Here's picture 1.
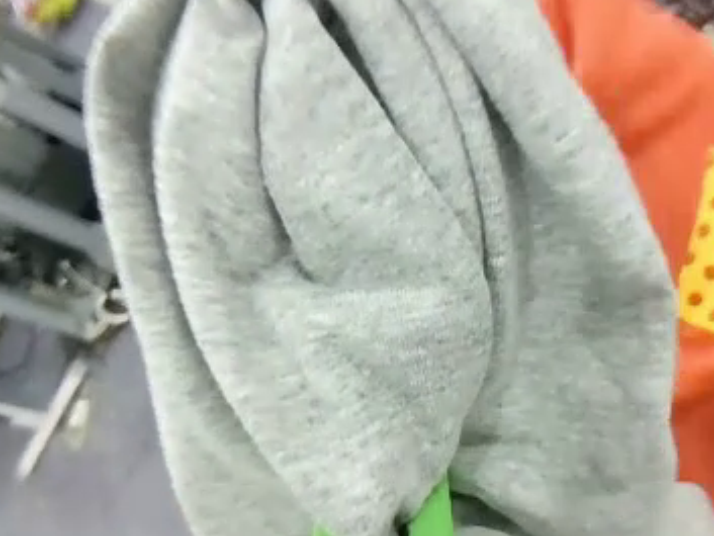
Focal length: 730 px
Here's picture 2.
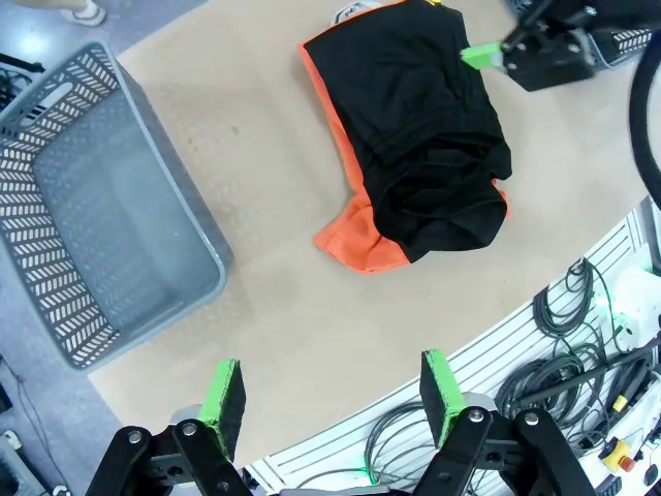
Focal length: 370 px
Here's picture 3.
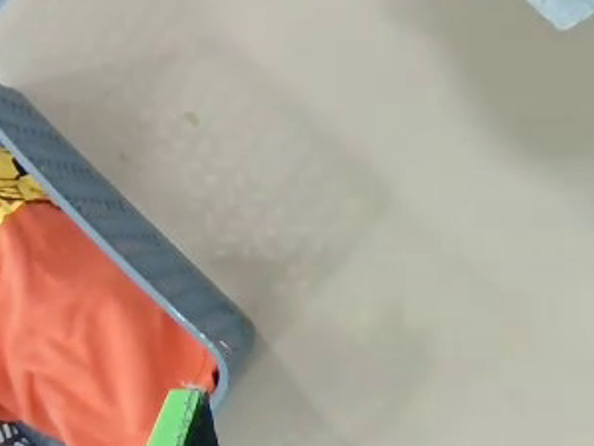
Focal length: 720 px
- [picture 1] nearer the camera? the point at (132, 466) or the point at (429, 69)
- It's the point at (429, 69).
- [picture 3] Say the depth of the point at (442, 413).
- The camera is 493 millimeters from the point at (442, 413).
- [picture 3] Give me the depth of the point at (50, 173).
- I'd estimate 413 millimeters.
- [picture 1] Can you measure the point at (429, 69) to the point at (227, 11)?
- Looks like 31 millimeters.
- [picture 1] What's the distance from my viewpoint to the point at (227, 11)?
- It's roughly 103 millimeters from the lens.
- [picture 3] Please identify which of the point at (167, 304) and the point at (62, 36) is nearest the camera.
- The point at (167, 304) is the nearer one.
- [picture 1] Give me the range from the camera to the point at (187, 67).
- Approximately 105 millimeters.
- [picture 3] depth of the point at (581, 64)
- The camera is 469 millimeters from the point at (581, 64).
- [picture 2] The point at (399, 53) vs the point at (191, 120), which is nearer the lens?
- Looks like the point at (399, 53).
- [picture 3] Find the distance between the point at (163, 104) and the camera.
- It's roughly 515 millimeters from the lens.
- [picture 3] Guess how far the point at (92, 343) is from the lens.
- Roughly 452 millimeters from the viewpoint.
